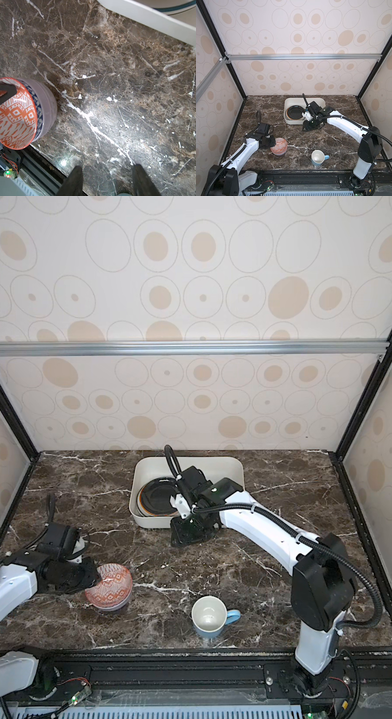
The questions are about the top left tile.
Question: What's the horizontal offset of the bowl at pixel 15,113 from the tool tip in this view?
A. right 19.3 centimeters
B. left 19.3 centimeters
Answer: B. left 19.3 centimeters

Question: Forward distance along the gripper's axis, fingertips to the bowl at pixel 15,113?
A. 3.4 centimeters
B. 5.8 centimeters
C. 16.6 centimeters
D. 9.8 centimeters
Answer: C. 16.6 centimeters

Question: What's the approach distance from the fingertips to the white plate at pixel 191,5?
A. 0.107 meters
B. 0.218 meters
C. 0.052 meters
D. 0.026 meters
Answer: A. 0.107 meters

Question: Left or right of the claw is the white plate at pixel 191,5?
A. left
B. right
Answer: B. right

